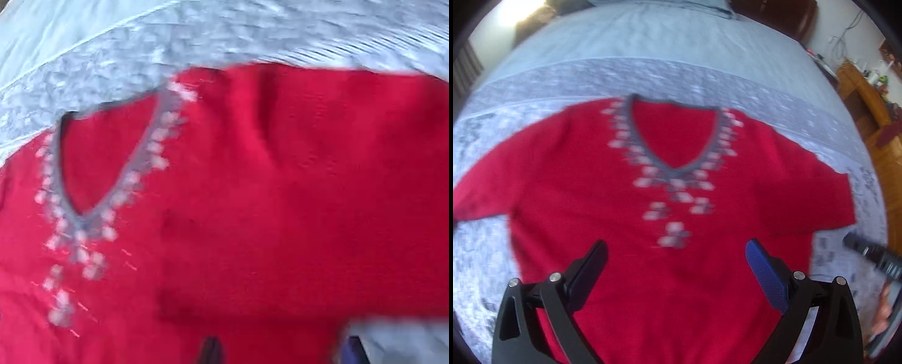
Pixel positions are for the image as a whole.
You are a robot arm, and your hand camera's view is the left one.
- depth from camera for point (399, 67)
A rough figure will do. Spell it out.
- two hundred thirty-seven millimetres
- is the camera less than 500 millimetres away from point (53, 253)
- yes
- Depth reading at point (316, 149)? A rough figure will do. Spell it out.
- two hundred thirty-six millimetres
